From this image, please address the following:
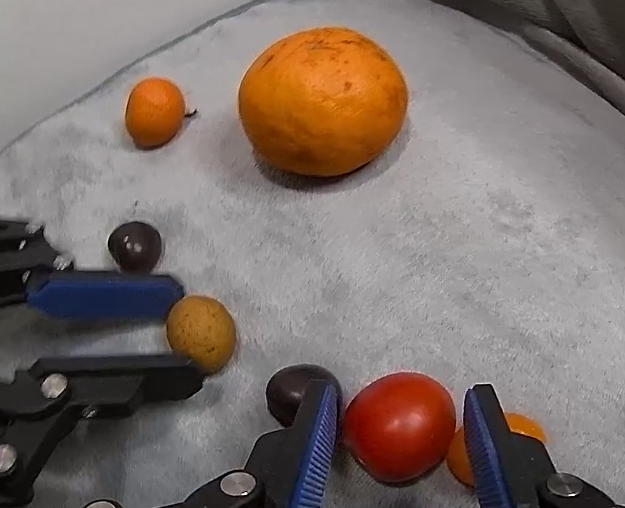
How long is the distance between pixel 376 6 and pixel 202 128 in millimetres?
149

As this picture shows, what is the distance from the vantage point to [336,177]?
0.204 meters

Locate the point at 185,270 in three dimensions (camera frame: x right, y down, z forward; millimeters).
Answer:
(-54, 6, 192)

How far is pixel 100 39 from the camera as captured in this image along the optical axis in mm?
291

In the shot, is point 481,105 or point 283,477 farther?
point 481,105

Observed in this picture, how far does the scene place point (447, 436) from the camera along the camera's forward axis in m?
0.118

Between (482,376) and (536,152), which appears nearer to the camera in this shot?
(482,376)

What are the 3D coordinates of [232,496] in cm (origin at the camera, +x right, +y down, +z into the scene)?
(-1.6, 4.3, 7.6)

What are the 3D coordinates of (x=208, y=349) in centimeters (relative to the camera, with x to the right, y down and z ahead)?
(-3.6, 3.2, 15.4)

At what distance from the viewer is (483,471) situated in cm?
8.6

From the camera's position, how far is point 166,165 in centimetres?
23.3

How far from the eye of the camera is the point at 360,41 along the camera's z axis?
0.601 feet

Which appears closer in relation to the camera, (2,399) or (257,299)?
(2,399)

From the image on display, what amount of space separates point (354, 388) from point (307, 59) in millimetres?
126

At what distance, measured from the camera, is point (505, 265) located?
0.533 feet

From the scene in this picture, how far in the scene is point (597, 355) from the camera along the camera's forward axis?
5.31 inches

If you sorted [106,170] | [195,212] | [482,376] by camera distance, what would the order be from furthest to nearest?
[106,170] > [195,212] > [482,376]

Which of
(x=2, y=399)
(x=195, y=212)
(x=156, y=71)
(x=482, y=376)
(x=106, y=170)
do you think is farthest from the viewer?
(x=156, y=71)

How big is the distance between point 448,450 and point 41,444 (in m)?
0.115

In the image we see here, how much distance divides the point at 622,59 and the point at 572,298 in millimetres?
143

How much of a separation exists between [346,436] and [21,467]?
0.093m

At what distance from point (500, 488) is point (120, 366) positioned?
0.357 feet

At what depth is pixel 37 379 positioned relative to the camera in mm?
116
